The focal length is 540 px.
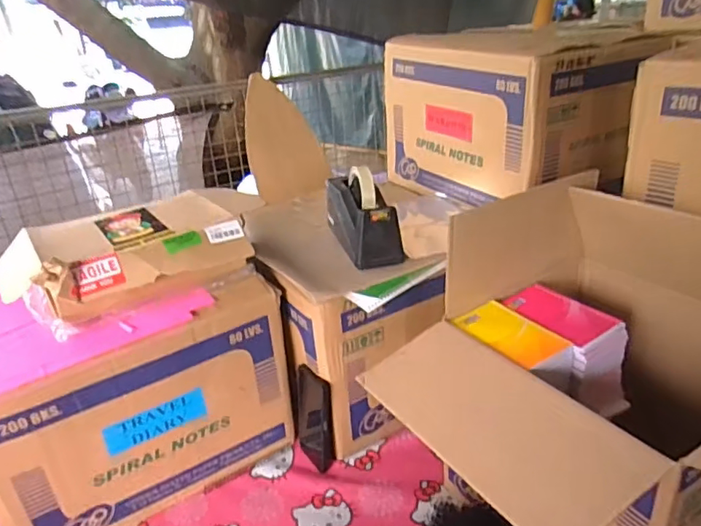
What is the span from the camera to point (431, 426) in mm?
545

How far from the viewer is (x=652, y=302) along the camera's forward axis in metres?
0.742

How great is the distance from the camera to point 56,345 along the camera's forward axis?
2.182 feet

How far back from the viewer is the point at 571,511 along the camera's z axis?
0.445 metres

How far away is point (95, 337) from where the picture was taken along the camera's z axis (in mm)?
683

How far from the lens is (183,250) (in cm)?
73.1

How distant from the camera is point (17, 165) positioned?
5.362 feet

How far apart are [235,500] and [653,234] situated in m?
0.699

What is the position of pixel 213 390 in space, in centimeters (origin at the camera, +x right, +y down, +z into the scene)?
(-19.7, 18.3, 77.6)

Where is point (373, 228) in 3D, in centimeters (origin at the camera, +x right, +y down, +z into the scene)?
(3.4, -5.1, 78.8)

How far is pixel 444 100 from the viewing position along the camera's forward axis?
3.197 ft

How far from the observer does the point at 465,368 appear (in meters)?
0.595

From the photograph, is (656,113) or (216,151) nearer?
(656,113)

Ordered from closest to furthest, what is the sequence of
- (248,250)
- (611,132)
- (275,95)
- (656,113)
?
(656,113), (248,250), (611,132), (275,95)

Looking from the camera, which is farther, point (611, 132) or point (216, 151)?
point (216, 151)

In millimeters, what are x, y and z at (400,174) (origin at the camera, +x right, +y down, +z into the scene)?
(107, -189, 1153)

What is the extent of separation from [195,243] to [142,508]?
39.4cm

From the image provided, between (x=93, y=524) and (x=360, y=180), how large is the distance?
62.3 centimetres

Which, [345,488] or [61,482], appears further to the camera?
[345,488]

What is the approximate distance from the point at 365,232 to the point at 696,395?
0.498 m

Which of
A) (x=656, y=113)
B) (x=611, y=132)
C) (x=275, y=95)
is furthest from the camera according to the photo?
(x=275, y=95)

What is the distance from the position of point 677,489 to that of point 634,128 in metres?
0.437

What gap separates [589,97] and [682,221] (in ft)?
1.064
